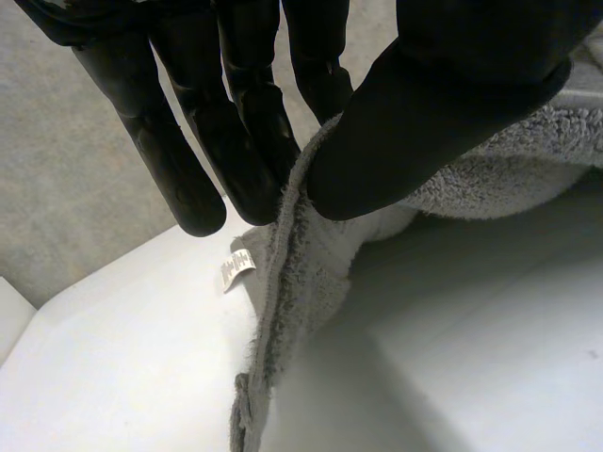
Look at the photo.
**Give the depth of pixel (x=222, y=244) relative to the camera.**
The camera is 50.7 centimetres from pixel (x=222, y=244).

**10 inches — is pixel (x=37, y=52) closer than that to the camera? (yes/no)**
No.

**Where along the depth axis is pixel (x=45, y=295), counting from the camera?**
Roughly 65.0 centimetres from the viewpoint.

